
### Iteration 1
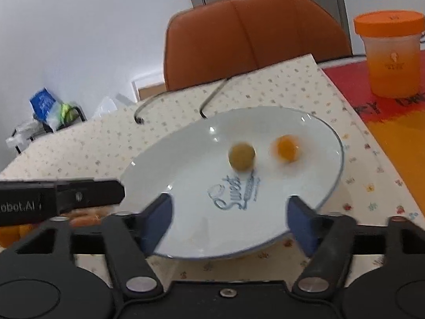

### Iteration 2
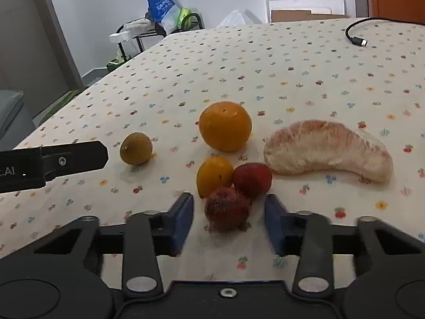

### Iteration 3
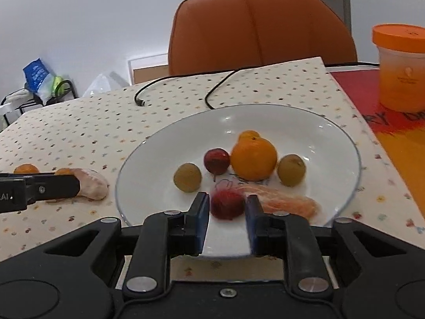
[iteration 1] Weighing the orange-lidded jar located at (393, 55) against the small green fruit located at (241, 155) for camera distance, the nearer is the small green fruit.
